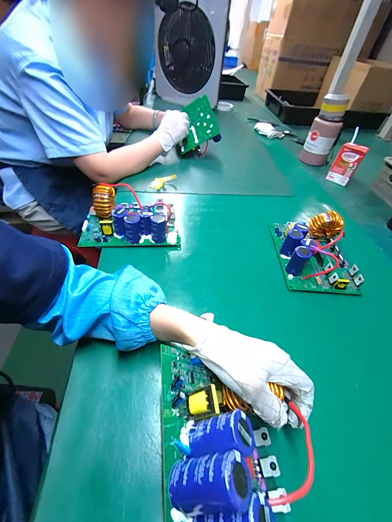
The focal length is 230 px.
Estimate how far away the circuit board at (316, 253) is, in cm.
45.5
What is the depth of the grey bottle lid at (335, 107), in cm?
70.7
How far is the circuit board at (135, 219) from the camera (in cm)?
46.7
